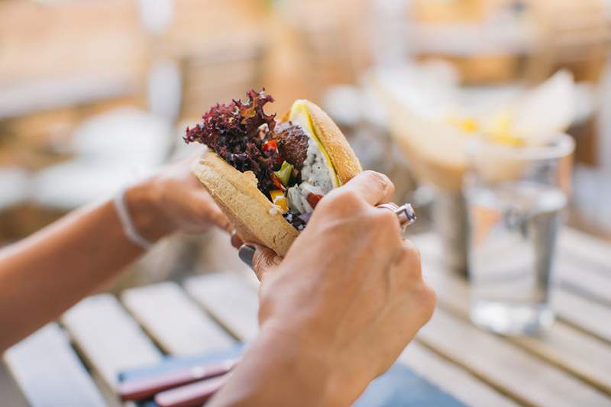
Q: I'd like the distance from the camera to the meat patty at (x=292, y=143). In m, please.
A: approx. 0.667 m
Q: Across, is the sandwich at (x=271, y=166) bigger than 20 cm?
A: nope
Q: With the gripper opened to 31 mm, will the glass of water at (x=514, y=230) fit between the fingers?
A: nope
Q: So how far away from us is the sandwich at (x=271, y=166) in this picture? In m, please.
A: approx. 0.665 m
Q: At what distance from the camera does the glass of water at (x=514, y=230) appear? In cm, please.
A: approx. 87.3 cm
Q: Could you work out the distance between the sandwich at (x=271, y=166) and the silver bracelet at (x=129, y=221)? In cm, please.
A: approx. 22.4 cm
